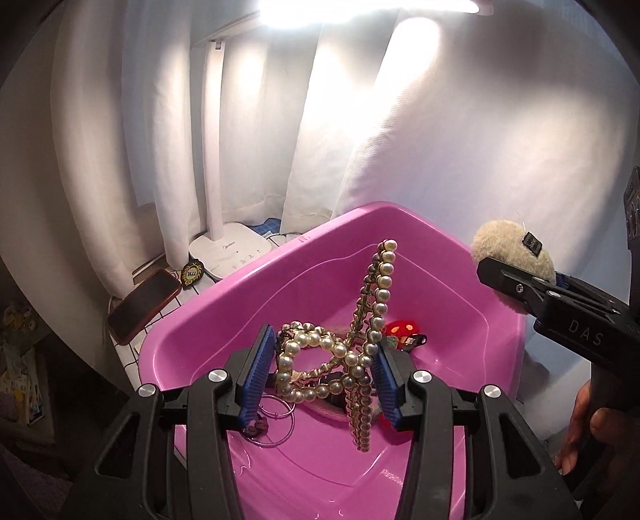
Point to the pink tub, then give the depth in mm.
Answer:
(224, 320), 193 mm

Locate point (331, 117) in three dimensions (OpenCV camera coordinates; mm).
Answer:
(18, -230, 329)

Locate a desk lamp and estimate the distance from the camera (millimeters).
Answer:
(230, 250), 448 millimeters

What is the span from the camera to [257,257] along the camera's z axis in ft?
1.482

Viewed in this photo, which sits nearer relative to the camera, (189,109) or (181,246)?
(189,109)

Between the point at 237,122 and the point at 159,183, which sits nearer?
the point at 159,183

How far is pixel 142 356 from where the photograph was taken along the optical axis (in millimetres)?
126

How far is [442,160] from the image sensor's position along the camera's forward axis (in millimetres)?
284

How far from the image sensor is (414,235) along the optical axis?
323 millimetres

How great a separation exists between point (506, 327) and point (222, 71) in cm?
52.2

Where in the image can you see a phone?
(142, 306)

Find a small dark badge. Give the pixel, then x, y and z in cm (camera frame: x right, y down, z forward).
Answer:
(192, 273), at (-23.2, 1.1, 40.5)

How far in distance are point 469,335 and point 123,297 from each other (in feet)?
1.925

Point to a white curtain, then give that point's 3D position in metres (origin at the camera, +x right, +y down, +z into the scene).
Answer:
(460,140), at (0.186, -0.168, 0.255)

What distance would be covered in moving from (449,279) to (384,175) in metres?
0.169

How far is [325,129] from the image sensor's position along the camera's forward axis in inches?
13.61

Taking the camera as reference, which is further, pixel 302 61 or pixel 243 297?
pixel 302 61

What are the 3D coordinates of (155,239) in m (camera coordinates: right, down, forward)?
(-0.327, -0.055, 0.405)

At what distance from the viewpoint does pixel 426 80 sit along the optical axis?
0.187 meters

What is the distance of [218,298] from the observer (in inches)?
6.90

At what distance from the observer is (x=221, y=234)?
0.461 metres
